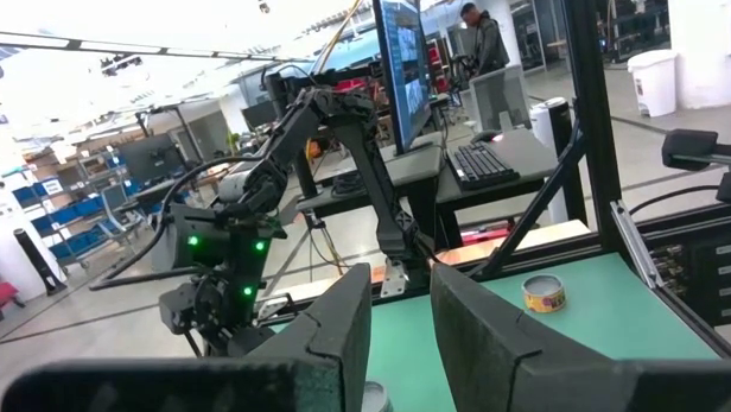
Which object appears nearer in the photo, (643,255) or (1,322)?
(643,255)

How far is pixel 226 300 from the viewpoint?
454mm

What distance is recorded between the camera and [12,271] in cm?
487.8

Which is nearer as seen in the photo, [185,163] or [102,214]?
[185,163]

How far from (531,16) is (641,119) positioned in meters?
1.827

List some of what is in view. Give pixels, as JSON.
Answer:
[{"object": "person", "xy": [480, 38]}]

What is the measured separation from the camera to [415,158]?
1.327m

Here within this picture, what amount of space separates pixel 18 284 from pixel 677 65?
8.009 m

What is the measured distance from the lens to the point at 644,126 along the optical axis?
12.672 feet

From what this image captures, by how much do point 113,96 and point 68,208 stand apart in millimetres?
1614

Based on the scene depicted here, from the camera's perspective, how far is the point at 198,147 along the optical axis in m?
5.239

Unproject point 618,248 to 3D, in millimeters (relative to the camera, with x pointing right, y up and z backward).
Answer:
(458, -77, -686)

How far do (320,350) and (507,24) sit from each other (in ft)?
18.023

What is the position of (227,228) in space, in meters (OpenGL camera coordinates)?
(-0.160, -0.026, -0.444)

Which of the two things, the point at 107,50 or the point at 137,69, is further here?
the point at 137,69

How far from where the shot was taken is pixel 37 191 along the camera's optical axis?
490.5cm

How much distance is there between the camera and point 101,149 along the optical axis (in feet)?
16.597

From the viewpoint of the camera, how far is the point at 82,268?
5384 millimetres
